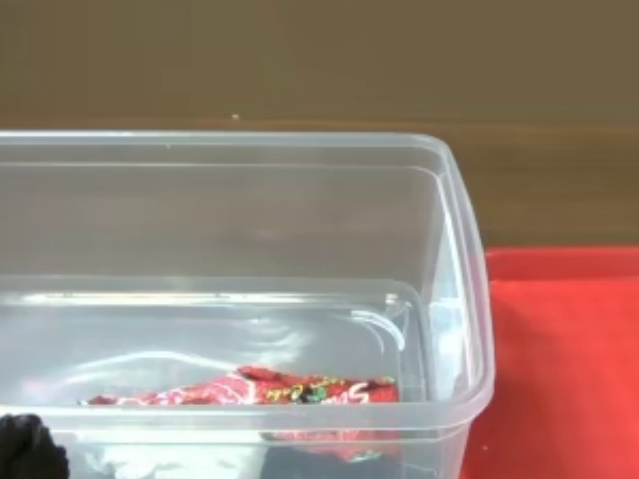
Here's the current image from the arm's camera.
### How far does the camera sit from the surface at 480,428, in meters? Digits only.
0.311

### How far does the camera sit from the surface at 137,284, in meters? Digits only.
0.408

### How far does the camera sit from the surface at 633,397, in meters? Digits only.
0.322

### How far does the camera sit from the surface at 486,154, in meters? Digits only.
0.556

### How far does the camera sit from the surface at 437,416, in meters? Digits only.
0.193

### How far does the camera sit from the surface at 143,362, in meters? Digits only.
0.361

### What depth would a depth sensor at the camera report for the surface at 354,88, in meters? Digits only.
0.608

